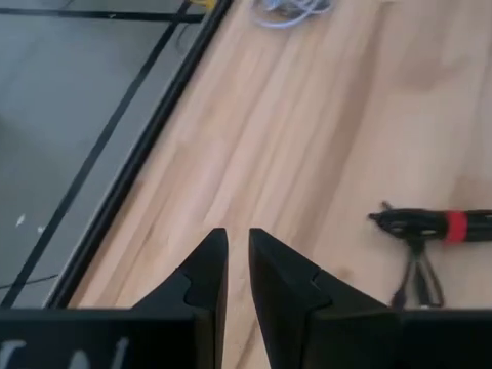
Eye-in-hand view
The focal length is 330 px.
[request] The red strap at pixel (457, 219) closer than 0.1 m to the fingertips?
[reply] no
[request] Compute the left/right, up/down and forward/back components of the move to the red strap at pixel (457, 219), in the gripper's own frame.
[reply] right: 0.219 m, down: 0.076 m, forward: 0.179 m
